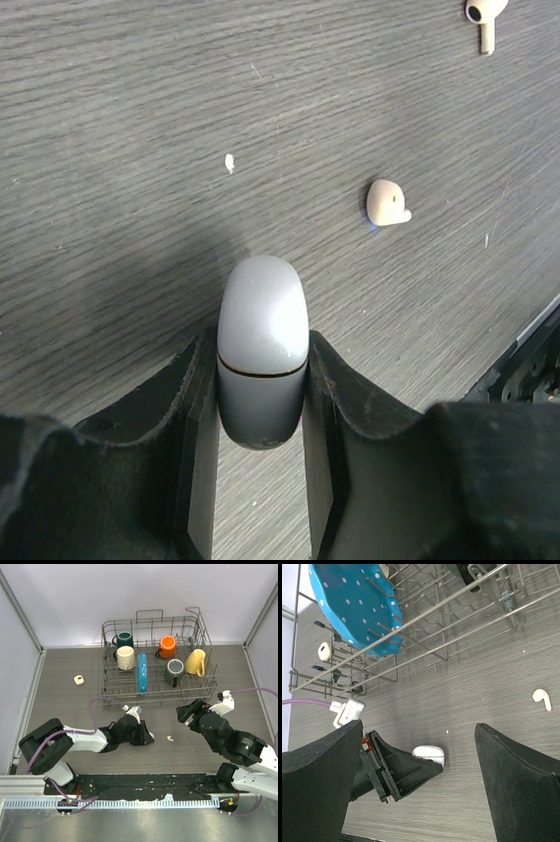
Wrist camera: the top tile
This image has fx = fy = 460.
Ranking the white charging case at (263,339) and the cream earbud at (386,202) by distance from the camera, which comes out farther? the cream earbud
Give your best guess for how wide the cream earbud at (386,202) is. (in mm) 16 millimeters
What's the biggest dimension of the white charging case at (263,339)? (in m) 0.051 meters
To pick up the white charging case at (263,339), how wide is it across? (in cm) 2.2 centimeters
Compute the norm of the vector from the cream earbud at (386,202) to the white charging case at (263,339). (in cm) 9.9 centimeters
